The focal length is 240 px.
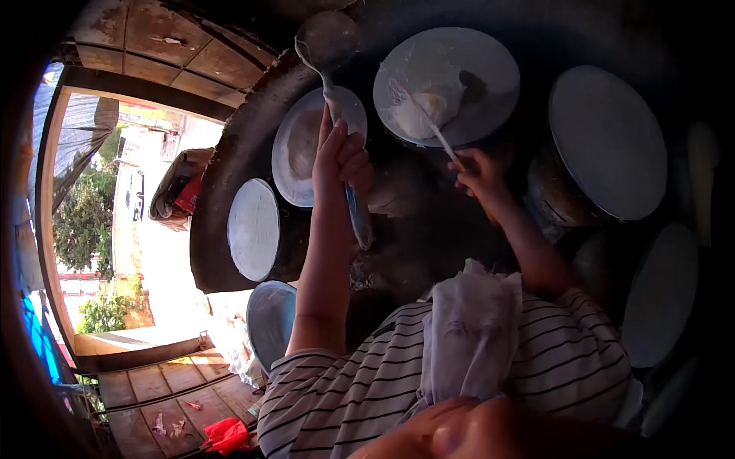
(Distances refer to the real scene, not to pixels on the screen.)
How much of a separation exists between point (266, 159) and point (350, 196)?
82.6 centimetres

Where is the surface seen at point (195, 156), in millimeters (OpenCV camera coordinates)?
(-1414, -529, 1443)

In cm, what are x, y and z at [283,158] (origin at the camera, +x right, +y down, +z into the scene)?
(-28.4, -20.5, 69.9)

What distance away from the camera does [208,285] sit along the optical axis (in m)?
0.909

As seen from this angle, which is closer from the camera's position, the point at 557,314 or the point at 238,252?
the point at 557,314

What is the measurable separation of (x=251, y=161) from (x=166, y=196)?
106.2 centimetres

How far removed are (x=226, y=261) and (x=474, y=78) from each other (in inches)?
48.73

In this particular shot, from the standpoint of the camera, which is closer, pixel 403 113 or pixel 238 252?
pixel 403 113

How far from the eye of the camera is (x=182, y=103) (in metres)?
1.512

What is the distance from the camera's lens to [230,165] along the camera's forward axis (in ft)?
2.899

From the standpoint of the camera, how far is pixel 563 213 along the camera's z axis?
1.708ft

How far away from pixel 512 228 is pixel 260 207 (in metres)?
0.743

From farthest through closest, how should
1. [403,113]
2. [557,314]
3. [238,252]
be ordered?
[238,252]
[403,113]
[557,314]

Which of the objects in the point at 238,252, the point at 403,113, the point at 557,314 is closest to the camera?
the point at 557,314

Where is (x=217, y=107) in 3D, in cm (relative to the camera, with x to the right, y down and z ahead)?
(-129.1, -95.9, 148.2)

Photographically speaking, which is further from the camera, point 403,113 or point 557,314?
point 403,113

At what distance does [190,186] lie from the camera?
144.2cm

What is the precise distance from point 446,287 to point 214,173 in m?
1.009

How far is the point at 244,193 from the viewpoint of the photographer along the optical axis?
821mm

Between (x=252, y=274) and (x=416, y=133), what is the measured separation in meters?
0.713

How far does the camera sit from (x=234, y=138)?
774mm

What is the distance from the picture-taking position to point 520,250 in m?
0.335

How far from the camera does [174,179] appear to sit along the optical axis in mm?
1317
